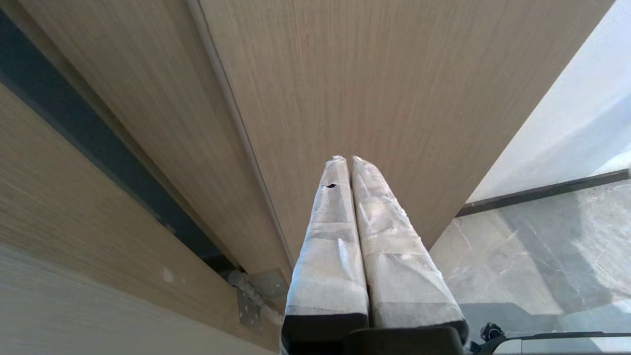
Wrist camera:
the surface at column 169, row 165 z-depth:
24.4 cm
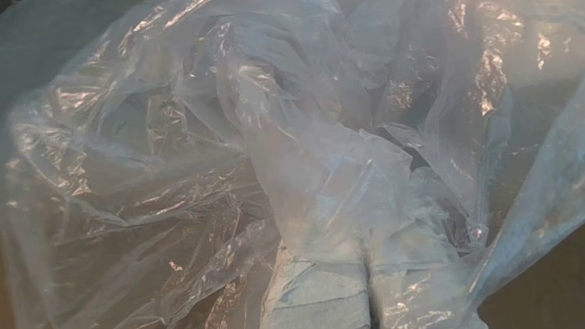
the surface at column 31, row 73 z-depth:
130.4 cm
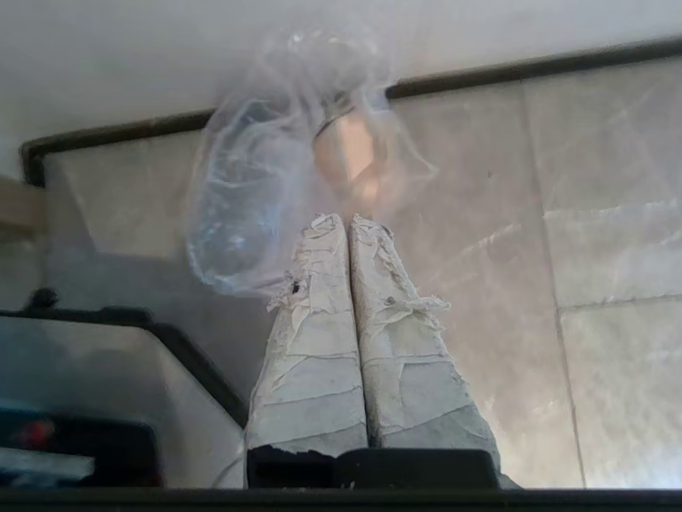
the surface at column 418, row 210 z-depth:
70.4 cm
